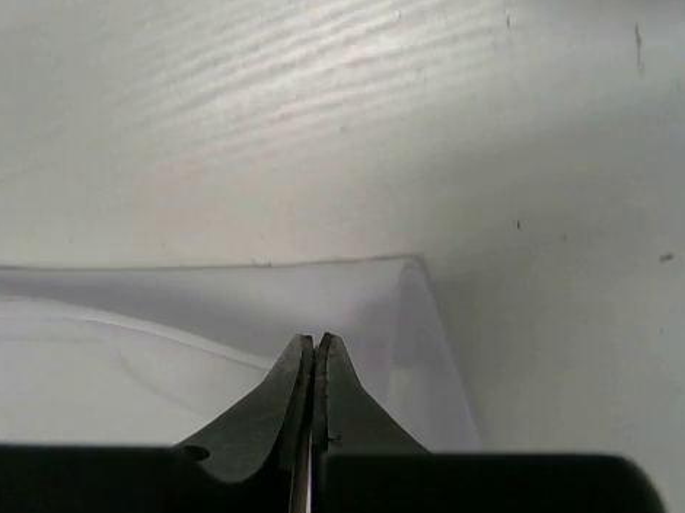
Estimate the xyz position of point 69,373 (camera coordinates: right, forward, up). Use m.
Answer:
(-0.114, 0.235, -0.049)

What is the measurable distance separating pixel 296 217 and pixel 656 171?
0.400ft

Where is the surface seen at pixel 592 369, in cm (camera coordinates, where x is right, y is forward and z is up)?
(9.2, 20.6, -4.1)

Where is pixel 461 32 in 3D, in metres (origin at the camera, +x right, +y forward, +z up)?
(0.038, 0.185, 0.071)

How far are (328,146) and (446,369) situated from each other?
93 millimetres

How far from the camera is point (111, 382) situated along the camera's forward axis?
23.3 cm

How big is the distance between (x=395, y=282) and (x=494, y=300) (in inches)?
1.42

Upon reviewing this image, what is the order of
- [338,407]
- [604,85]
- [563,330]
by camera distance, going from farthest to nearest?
1. [563,330]
2. [604,85]
3. [338,407]

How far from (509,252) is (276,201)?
8.4 centimetres

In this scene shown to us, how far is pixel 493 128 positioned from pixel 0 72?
0.176 meters

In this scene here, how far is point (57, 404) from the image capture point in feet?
0.786

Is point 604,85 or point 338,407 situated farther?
point 604,85

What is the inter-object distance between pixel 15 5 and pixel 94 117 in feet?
0.148

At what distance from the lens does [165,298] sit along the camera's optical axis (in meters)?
0.221

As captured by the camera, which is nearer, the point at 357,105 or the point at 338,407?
the point at 338,407

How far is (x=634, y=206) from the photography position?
19.1 cm

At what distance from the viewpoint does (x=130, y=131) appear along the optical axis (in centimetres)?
20.7

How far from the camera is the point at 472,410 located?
0.708ft

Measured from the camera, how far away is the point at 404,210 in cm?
20.1

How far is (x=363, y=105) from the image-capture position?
0.195 metres

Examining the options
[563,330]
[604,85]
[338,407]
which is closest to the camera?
[338,407]

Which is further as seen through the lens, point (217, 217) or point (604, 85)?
point (217, 217)

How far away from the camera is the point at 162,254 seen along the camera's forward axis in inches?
8.54
